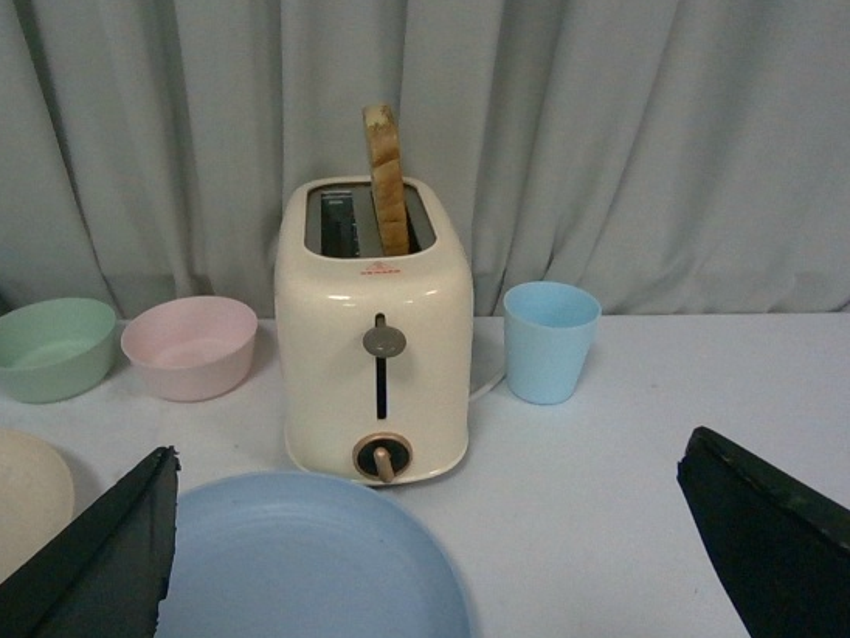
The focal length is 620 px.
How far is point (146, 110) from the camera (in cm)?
49.3
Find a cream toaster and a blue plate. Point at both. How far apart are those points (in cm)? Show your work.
Cream toaster: at (376, 326), depth ~ 35.4 cm
Blue plate: at (303, 575), depth ~ 37.0 cm
Gap in the image plane ~ 15.6 cm
Depth gap = 37.0 - 35.4 = 1.6 cm
Straight-line distance = sqrt(gap in the image plane**2 + depth gap**2) = sqrt(15.6**2 + 1.6**2) = 15.7 cm
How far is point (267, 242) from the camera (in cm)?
57.3
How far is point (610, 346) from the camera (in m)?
0.590
